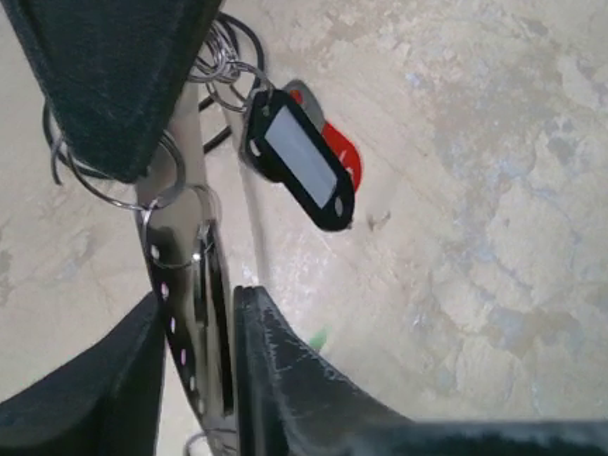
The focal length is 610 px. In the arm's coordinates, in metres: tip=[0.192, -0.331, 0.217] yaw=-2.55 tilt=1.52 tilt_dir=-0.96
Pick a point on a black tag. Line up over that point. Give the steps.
Black tag: pixel (282, 134)
Spot straight below the gripper: (207, 295)
Error right in the picture ≈ 0.021 m
Error up in the picture ≈ 0.056 m
Picture right, in the arm's axes = (cos(yaw), sin(yaw)) = (cos(-2.55), sin(-2.55)) = (-0.830, -0.558)
Picture up, in the arm's axes = (-sin(yaw), cos(yaw)) = (0.558, -0.830)
Move = error right * picture right + error up * picture up = 0.021 * (-0.830, -0.558) + 0.056 * (0.558, -0.830) = (0.014, -0.058) m
New position = tip + move = (0.192, -0.331) + (0.014, -0.058) = (0.206, -0.389) m
Distance to move = sqrt(0.014^2 + (-0.058)^2) = 0.060 m
Already lined up (within 0.02 m)? 0.060 >= 0.02, so no
